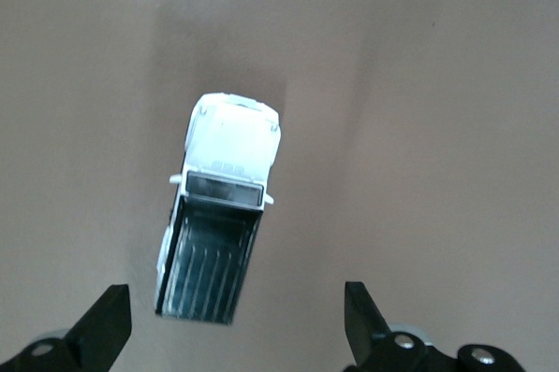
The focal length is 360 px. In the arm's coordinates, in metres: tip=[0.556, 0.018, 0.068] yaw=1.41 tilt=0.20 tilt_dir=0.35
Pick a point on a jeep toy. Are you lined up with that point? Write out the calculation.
Jeep toy: at (222, 215)
Where the gripper would land: (237, 253)
Error right in the image ≈ -0.007 m
Error up in the image ≈ 0.022 m
Image right, in the arm's axes = (cos(yaw), sin(yaw)) = (cos(1.41), sin(1.41)) = (0.160, 0.987)
Image up, in the arm's axes = (-sin(yaw), cos(yaw)) = (-0.987, 0.160)
Move = error right × image right + error up × image up = -0.007 × (0.160, 0.987) + 0.022 × (-0.987, 0.160) = (-0.023, -0.003) m
Target = tip + move = (0.556, 0.018) + (-0.023, -0.003) = (0.533, 0.015) m
Length of the move = √((-0.023)² + (-0.003)²) = 0.023 m
Lined up (within 0.02 m)? 0.023 ≥ 0.02, so no
